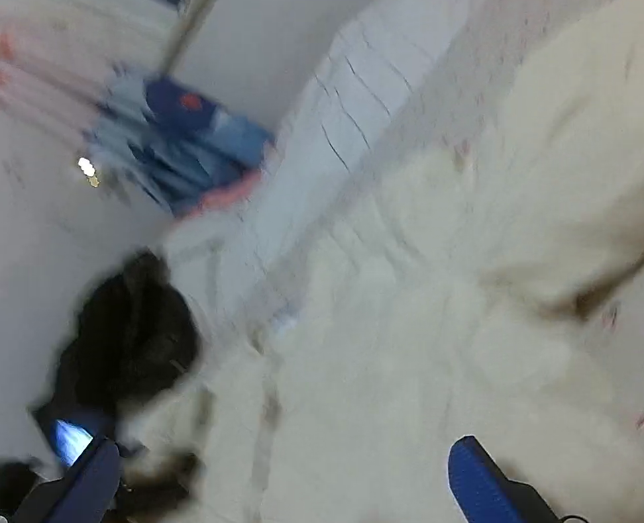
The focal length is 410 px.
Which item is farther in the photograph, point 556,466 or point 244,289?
point 244,289

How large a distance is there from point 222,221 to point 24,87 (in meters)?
0.777

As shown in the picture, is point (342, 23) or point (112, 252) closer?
point (342, 23)

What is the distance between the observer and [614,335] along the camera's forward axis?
0.434 feet

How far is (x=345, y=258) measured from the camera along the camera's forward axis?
1.404 feet

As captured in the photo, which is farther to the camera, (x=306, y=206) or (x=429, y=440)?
(x=306, y=206)

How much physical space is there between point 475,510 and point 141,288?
0.887m

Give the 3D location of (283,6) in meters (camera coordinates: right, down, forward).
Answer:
(-0.080, -0.654, 0.896)

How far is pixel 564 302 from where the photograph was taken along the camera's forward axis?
0.167 metres

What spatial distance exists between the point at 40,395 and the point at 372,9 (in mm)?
1352

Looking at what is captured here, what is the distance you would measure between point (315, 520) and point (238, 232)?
737 millimetres

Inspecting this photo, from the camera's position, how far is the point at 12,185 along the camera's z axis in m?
1.264

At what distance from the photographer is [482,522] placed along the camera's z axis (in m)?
0.083

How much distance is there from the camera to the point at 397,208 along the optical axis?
371 millimetres

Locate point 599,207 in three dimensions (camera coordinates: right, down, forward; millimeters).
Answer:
(137, -32, 168)

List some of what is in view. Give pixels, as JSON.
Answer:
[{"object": "coat", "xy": [416, 372]}]

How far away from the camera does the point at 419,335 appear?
249 millimetres

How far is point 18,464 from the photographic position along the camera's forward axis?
506 millimetres
